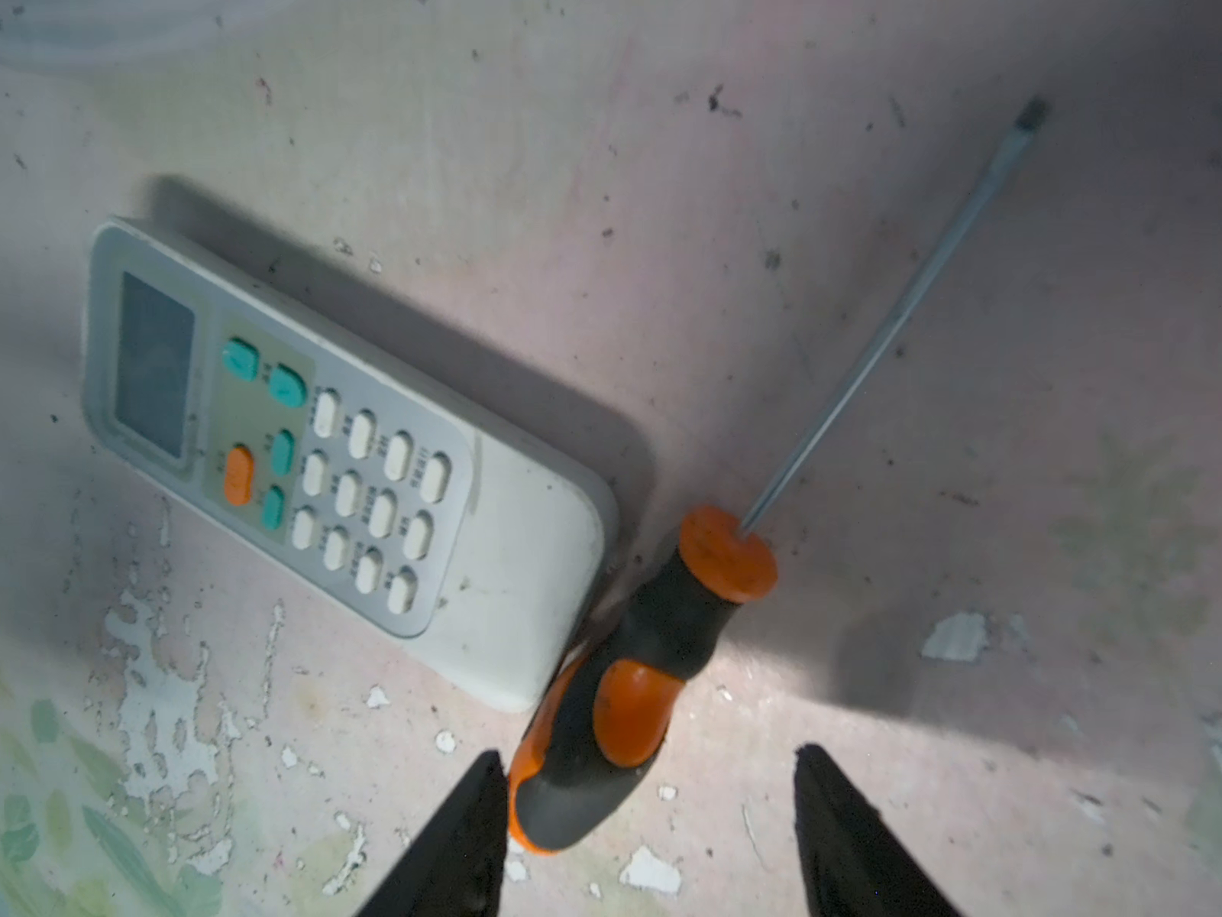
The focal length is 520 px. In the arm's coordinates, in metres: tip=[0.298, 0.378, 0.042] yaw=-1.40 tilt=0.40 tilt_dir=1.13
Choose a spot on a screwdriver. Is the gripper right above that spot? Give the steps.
Screwdriver: at (588, 750)
Spot straight below the gripper: (646, 758)
Gap right in the image ≈ -0.011 m
Gap up in the image ≈ 0.002 m
Image right, in the arm's axes = (cos(yaw), sin(yaw)) = (cos(-1.40), sin(-1.40)) = (0.170, -0.985)
Image up, in the arm's axes = (-sin(yaw), cos(yaw)) = (0.985, 0.170)
Move = gap right * image right + gap up * image up = -0.011 * (0.170, -0.985) + 0.002 * (0.985, 0.170) = (0.000, 0.011) m
New position = tip + move = (0.298, 0.378) + (0.000, 0.011) = (0.298, 0.389) m
Length of the move = sqrt(0.000^2 + 0.011^2) = 0.011 m
Lined up (within 0.02 m)? 0.011 < 0.02, so yes
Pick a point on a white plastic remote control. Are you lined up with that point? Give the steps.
White plastic remote control: at (379, 485)
Spot straight below the gripper: (646, 758)
Gap right in the image ≈ -0.060 m
Gap up in the image ≈ 0.045 m
Image right, in the arm's axes = (cos(yaw), sin(yaw)) = (cos(-1.40), sin(-1.40)) = (0.170, -0.985)
Image up, in the arm's axes = (-sin(yaw), cos(yaw)) = (0.985, 0.170)
Move = gap right * image right + gap up * image up = -0.060 * (0.170, -0.985) + 0.045 * (0.985, 0.170) = (0.034, 0.067) m
New position = tip + move = (0.298, 0.378) + (0.034, 0.067) = (0.332, 0.445) m
Length of the move = sqrt(0.034^2 + 0.067^2) = 0.075 m
Lined up (within 0.02 m)? 0.075 >= 0.02, so no
